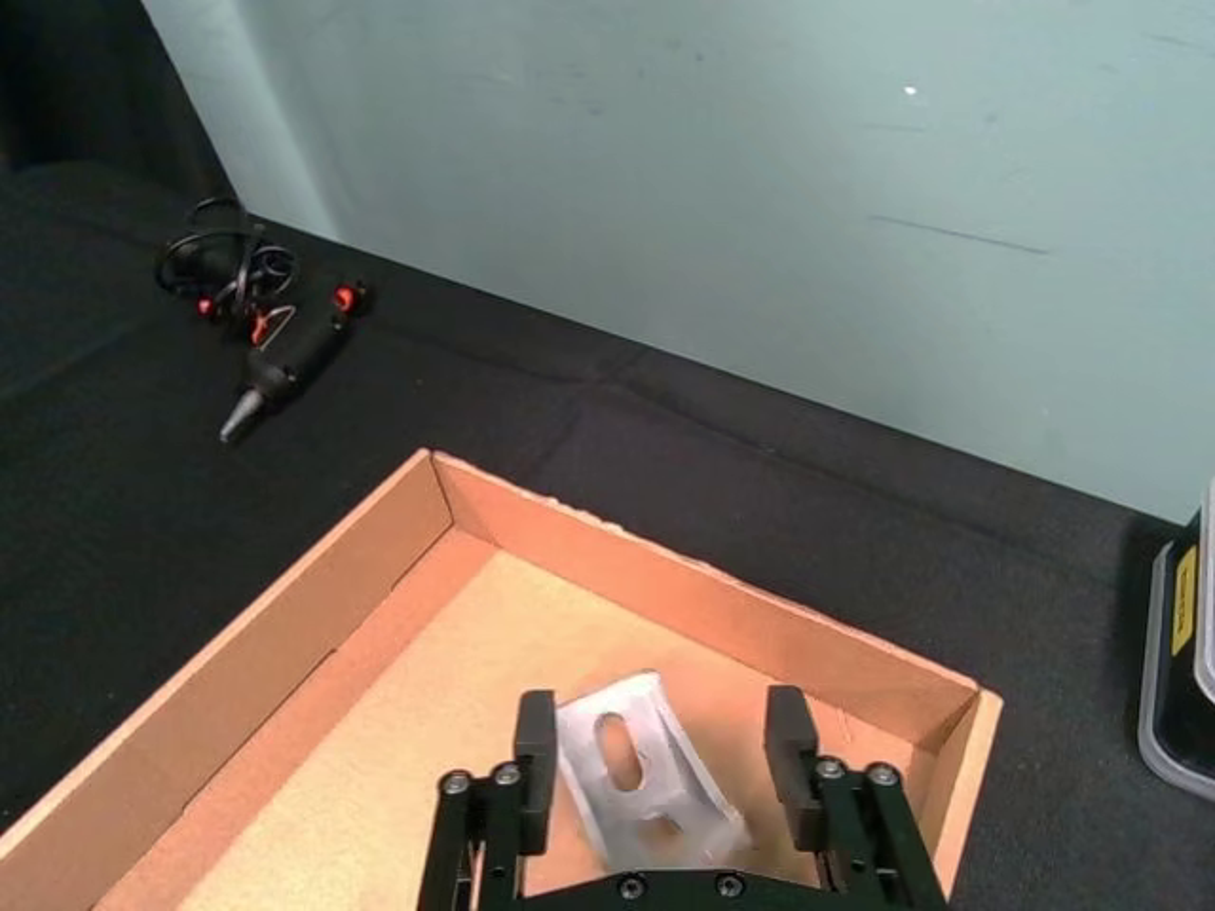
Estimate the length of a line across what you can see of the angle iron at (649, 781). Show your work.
Real span ≈ 3.6 cm
Edge pixels: (579, 817), (699, 757)
Apparent span = √((699 - 579)² + (817 - 757)²) = 134 px
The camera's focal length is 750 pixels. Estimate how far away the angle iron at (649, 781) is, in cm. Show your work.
Depth = focal length · real span / apparent span = 750 · 3.6 / 134 = 20.1 cm
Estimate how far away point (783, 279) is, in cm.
63.5
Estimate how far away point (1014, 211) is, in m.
0.493
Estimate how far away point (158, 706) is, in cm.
20.9
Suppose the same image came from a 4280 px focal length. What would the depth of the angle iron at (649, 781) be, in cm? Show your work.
Depth = focal length · real span / apparent span = 4280 · 3.6 / 134 = 115.0 cm
